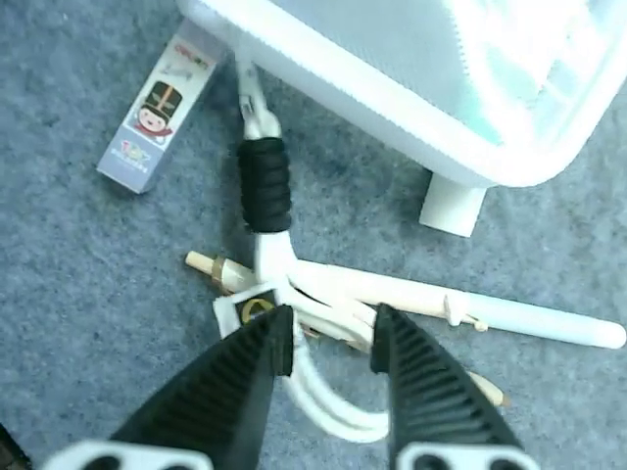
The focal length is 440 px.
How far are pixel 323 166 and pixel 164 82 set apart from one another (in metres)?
0.062

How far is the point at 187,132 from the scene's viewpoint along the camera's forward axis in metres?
0.163

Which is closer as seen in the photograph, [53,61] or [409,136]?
[409,136]

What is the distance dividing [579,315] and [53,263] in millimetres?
209

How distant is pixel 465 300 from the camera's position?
173 millimetres

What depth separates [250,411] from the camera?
0.301 feet

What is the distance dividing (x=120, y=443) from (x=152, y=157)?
9.8cm

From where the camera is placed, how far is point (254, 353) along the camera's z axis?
0.107 m

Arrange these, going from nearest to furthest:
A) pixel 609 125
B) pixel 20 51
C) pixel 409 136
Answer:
pixel 409 136
pixel 20 51
pixel 609 125

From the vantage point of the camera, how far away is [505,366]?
0.627 ft

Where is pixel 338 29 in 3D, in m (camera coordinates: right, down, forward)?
(0.005, -0.075, 0.161)

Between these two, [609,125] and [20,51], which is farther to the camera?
[609,125]

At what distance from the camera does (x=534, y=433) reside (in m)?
0.198

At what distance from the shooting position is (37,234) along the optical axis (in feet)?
0.541

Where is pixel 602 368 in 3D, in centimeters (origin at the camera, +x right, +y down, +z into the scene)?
(12.3, 5.9, 19.5)

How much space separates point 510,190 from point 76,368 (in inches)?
7.35

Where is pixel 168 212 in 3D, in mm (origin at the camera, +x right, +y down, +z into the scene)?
(-59, -9, 168)

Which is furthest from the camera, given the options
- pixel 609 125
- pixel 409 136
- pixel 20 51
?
pixel 609 125

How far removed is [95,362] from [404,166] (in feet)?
0.473

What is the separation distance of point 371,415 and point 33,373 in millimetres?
135

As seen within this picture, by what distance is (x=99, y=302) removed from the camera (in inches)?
6.75

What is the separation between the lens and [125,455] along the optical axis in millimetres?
71

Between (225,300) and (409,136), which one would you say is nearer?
(409,136)
